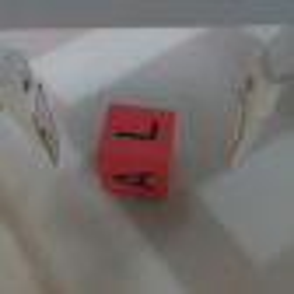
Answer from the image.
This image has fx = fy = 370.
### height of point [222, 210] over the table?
0.0 cm

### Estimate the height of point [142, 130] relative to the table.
3.5 cm

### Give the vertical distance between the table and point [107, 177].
1.6 cm

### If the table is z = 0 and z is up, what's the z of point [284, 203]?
0.0 cm

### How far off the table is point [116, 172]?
2.2 cm

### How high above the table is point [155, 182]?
1.8 cm

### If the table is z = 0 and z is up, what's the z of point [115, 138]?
3.6 cm

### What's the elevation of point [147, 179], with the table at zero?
2.0 cm

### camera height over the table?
18.1 cm

